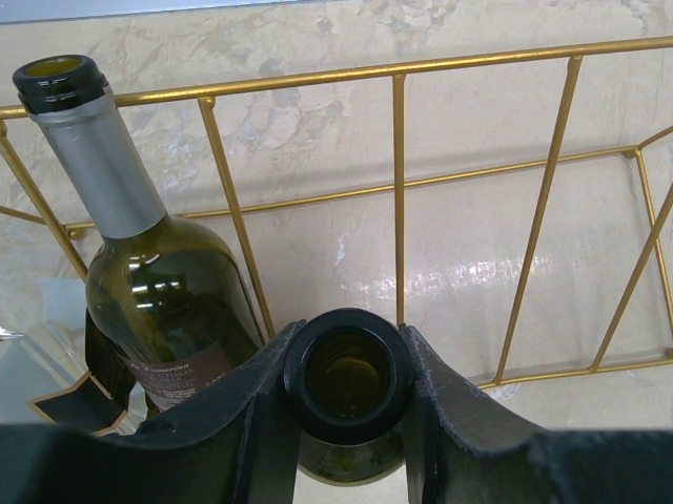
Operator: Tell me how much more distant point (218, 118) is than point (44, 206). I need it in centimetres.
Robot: 19.0 cm
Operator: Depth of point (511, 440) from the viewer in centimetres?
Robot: 3.2 cm
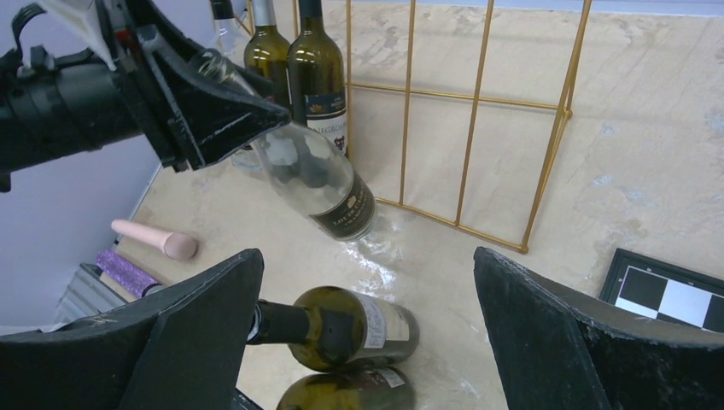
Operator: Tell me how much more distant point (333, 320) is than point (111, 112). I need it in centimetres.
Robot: 7.2 cm
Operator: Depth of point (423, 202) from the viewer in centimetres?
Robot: 53.0 cm
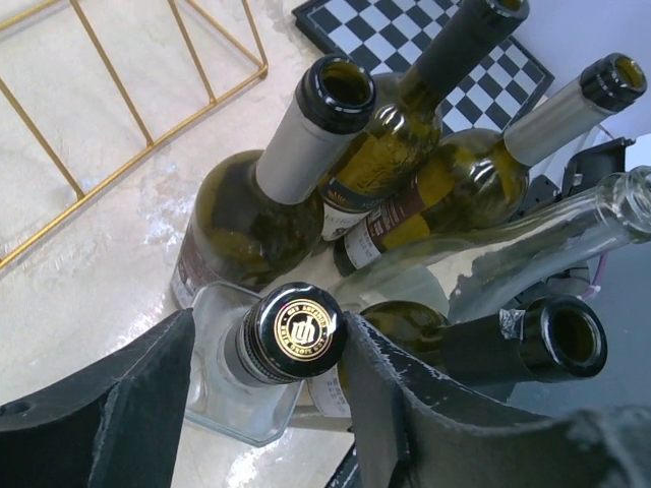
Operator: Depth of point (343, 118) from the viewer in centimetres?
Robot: 15.2 cm
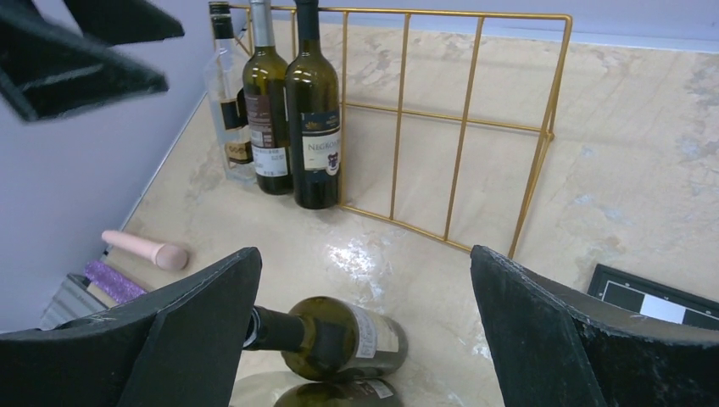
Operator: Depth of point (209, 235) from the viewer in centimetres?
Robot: 67.2 cm
